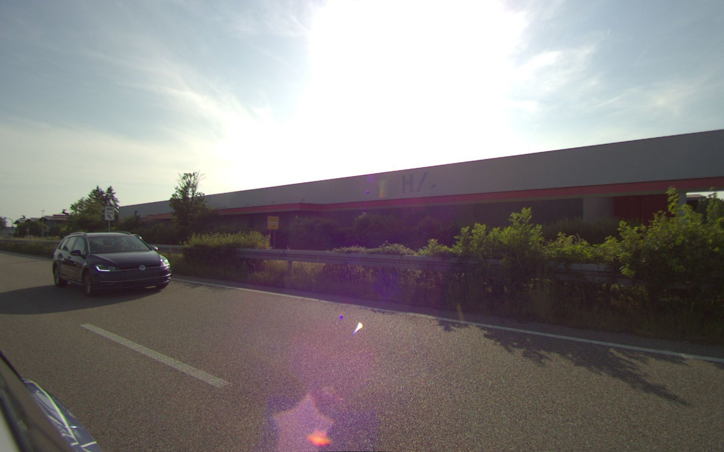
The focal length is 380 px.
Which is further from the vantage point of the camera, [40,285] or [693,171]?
[693,171]

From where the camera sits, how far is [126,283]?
10.9m

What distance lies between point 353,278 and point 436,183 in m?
34.8

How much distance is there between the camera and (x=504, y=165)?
3754cm

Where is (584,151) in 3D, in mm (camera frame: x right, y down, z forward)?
(20113, -6243, 33201)

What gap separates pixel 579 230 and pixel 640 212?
113 ft

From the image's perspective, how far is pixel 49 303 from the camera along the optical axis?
8.16 meters

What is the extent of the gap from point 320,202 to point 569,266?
48567mm

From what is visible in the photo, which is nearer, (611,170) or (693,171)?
(693,171)

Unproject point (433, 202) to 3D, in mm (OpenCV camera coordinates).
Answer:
(8768, -2497, 42596)

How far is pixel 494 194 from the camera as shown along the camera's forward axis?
126 ft

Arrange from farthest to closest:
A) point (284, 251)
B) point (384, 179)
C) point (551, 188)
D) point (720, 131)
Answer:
point (384, 179)
point (551, 188)
point (720, 131)
point (284, 251)

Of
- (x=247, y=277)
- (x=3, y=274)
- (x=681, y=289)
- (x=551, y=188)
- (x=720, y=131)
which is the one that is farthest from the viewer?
(x=551, y=188)

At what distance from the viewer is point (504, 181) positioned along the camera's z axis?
37475 mm

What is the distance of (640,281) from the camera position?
5730 mm

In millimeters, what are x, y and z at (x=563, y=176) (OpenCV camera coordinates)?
(18806, -4244, 34220)

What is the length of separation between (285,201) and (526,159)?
35.8 m

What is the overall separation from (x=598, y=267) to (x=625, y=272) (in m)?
0.35

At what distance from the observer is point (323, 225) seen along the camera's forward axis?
40785mm

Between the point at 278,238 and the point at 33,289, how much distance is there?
113ft

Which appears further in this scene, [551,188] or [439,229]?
[551,188]

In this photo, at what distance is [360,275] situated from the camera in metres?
9.70

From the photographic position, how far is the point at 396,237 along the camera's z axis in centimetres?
3400
